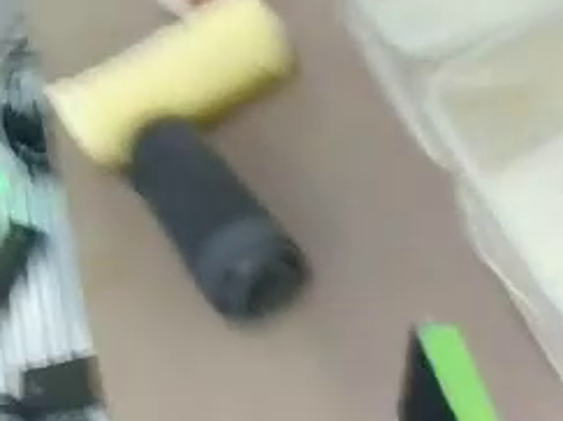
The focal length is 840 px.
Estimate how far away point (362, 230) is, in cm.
66.7
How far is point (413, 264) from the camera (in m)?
0.629
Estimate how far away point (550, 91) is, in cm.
59.6
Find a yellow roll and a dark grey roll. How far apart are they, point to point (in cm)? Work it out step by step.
Yellow roll: pixel (216, 58), depth ~ 76.0 cm
Dark grey roll: pixel (237, 250), depth ~ 62.0 cm
Difference across the image ~ 15.3 cm
Depth difference = 76.0 - 62.0 = 14.0 cm
Distance = sqrt(difference across the image**2 + depth difference**2) = sqrt(15.3**2 + 14.0**2) = 20.7 cm
